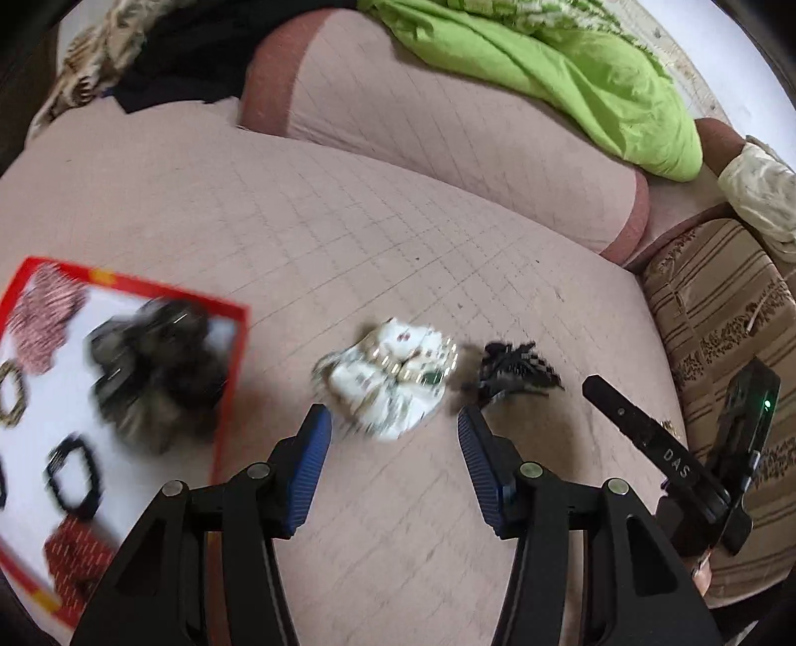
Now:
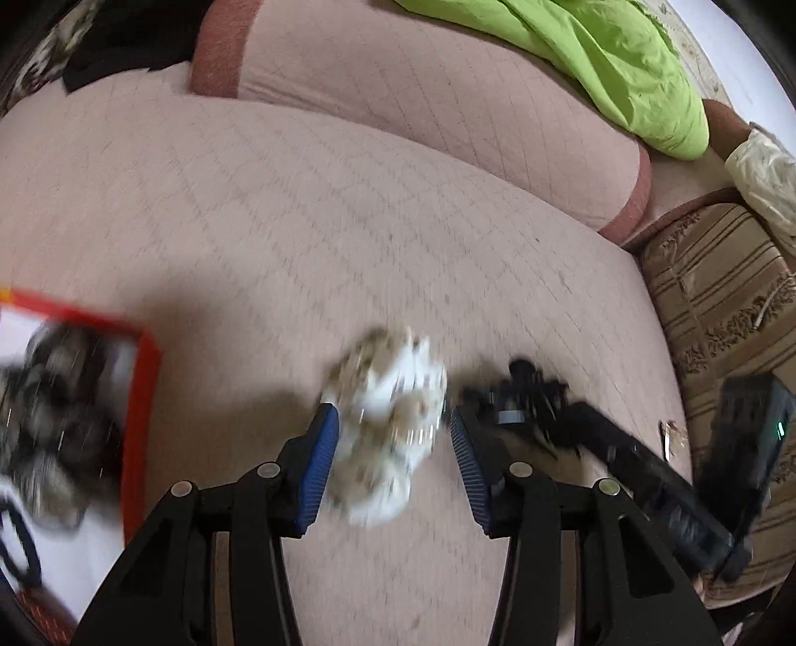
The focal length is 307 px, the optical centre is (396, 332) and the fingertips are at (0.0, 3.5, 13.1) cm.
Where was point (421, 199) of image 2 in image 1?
[441, 229]
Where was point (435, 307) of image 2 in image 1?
[450, 310]
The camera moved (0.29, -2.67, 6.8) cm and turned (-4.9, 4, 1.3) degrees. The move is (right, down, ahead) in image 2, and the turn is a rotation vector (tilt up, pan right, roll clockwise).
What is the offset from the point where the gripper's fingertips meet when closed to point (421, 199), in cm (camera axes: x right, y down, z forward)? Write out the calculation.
Match in image 1: (441, 229)
Lens distortion: small
Without the rotation = (441, 229) rotated by (4.9, -4, -1.3) degrees = (418, 199)
Disparity in x = 418 - 421 = -3 px, too small to triangulate
Depth ≈ 25.5 cm
Right of the camera ≈ 2.3 cm
Down from the camera ≈ -11.9 cm
Offset = (right, down, depth) - fingertips = (2.3, -11.9, 25.5) - (0.0, 3.5, 13.1) = (2.3, -15.4, 12.4) cm
Between the fingers? no
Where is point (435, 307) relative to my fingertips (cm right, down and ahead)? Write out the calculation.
Match in image 1: (450, 310)
Lens distortion: small
Without the rotation = (450, 310) rotated by (4.9, -4, -1.3) degrees = (428, 283)
Disparity in y = 283 - 307 = -24 px
Pixels from centre = 283 - 332 = -49 px
Depth = (focal length * move down - pixels from centre * move ahead) / disparity = (307 * (-2.67) - (-49) * 6.8) / (-24) = (-819.69 - (-333.2)) / (-24) = -486.49 / (-24) = 20.3 cm
Right of the camera = (x - centre x) * depth / focal length = (435 - 396) * 20.3 / 307 = 2.6 cm
Down from the camera = (y - centre y) * depth / focal length = (307 - 332) * 20.3 / 307 = -1.7 cm
Offset = (right, down, depth) - fingertips = (2.6, -1.7, 20.3) - (0.0, 3.5, 13.1) = (2.6, -5.2, 7.2) cm
Between the fingers? no
